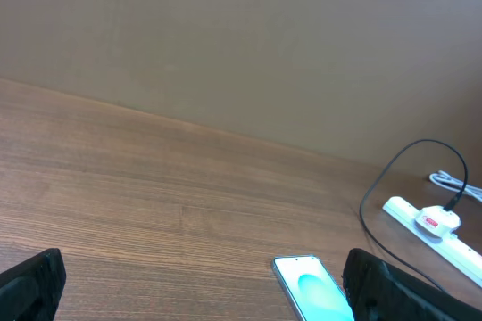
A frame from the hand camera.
the phone less than 60 centimeters from the end effector fingertips
Reply YES or NO.
YES
